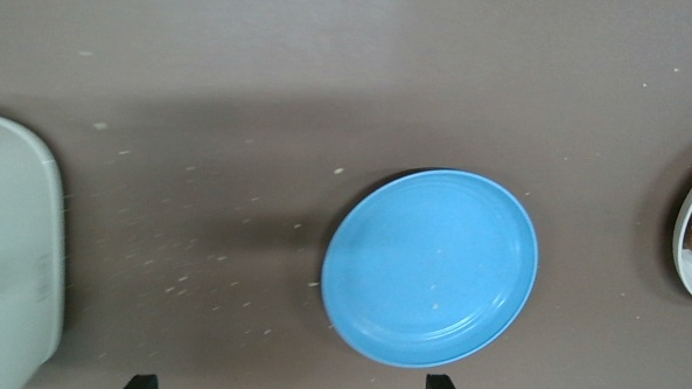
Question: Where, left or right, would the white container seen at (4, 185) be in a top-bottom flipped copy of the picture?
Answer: left

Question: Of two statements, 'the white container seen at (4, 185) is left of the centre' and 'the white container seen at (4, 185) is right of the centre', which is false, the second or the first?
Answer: the second

